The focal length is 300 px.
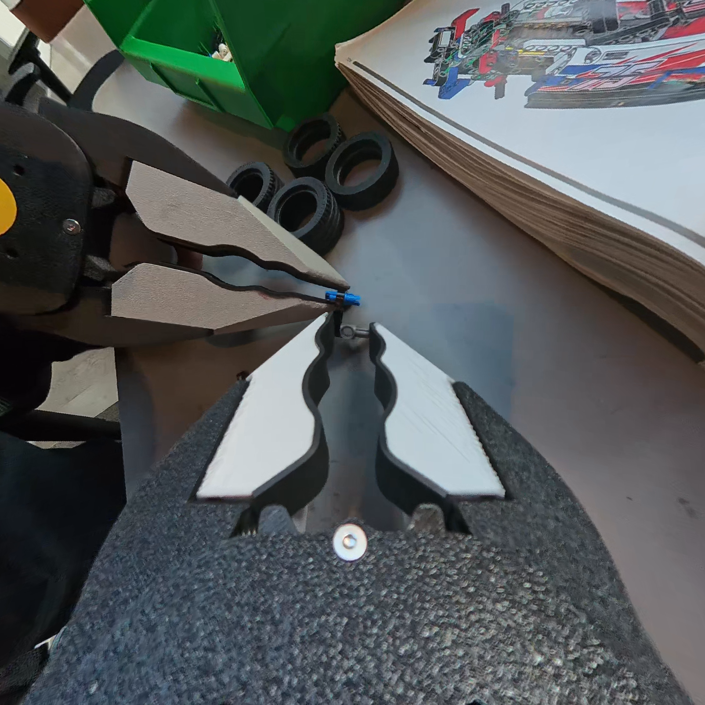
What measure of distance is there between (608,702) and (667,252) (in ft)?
0.344

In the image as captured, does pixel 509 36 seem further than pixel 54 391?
No

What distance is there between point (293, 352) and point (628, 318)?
132mm

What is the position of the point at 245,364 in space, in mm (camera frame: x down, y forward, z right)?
(7, 187, -67)

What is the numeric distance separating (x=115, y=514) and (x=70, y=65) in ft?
13.372

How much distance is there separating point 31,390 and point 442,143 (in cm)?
43.1

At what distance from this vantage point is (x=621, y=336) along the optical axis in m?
0.116

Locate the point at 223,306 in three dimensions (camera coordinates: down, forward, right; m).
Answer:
(-0.021, 0.135, -0.059)

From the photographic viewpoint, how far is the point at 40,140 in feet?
0.354

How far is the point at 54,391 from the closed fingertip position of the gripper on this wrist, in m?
2.024

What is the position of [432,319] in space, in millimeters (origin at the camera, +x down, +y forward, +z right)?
(-17, 147, 40)

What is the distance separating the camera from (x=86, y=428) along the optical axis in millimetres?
473

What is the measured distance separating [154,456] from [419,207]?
0.757 feet

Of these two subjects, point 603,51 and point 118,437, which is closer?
point 603,51

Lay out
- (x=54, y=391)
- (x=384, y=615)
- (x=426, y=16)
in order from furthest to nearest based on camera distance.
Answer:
1. (x=54, y=391)
2. (x=426, y=16)
3. (x=384, y=615)

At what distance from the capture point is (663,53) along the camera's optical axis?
0.108m

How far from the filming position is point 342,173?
0.607ft

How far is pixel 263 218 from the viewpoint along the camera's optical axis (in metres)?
0.134

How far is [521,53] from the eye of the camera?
0.136 metres

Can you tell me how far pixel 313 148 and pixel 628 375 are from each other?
223 mm

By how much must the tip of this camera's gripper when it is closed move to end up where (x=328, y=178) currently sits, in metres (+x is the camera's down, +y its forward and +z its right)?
(-0.090, 0.024, -0.014)

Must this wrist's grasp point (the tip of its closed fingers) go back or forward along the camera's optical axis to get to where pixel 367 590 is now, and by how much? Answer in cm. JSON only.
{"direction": "back", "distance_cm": 10.7}

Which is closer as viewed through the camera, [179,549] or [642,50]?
[179,549]

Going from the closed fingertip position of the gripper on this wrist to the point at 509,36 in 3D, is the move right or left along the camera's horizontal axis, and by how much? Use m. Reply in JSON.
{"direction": "right", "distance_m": 0.076}

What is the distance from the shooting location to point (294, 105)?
0.190m

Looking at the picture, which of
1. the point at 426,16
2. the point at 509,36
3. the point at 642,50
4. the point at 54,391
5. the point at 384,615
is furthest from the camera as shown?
the point at 54,391

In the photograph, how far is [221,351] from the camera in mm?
198
